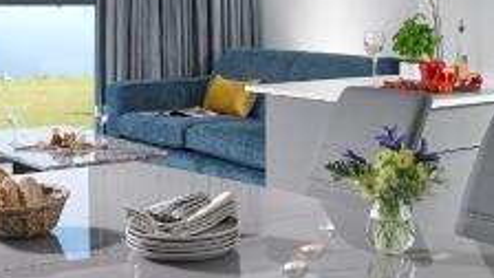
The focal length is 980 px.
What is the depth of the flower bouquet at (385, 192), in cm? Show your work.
Edge pixels: (345, 149), (409, 248)
Actual size ≈ 23.3 cm
Apparent size = √((409 - 345)² + (248 - 149)²) = 118 px
Distance from the camera = focal length · actual size / apparent size = 980 · 23.3 / 118 = 193.5 cm
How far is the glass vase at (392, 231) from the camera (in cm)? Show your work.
Edge pixels: (402, 204), (402, 253)
Actual size ≈ 9.9 cm
Apparent size = 253 - 204 = 49 px
Distance from the camera = focal length · actual size / apparent size = 980 · 9.9 / 49 = 198.0 cm
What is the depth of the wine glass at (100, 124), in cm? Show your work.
Edge pixels: (101, 104), (100, 149)
Actual size ≈ 23.1 cm
Apparent size = √((101 - 100)² + (149 - 104)²) = 45 px
Distance from the camera = focal length · actual size / apparent size = 980 · 23.1 / 45 = 503.1 cm
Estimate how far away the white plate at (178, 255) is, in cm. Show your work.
Edge pixels: (136, 255), (233, 252)
Actual size ≈ 18.8 cm
Apparent size = √((233 - 136)² + (255 - 252)²) = 97 px
Distance from the camera = focal length · actual size / apparent size = 980 · 18.8 / 97 = 189.9 cm
